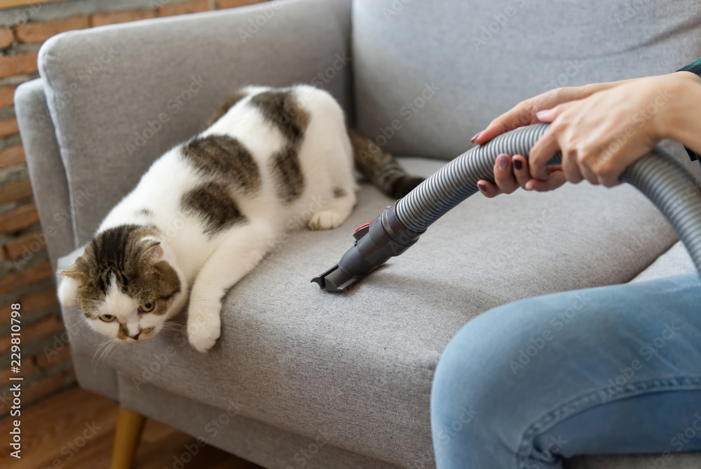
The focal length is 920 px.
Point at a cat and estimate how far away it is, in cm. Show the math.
Location: (221, 211)
Edges: (84, 312), (345, 124)
Span in pixels = sqrt((345 - 84)**2 + (312 - 124)**2) = 322 px
Actual span ~ 40.0 cm
Distance = focal length * actual span / span in pixels = 920 * 40.0 / 322 = 114.3 cm
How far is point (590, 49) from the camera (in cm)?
123.1
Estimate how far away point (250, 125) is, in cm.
123.3
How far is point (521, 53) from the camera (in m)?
1.281
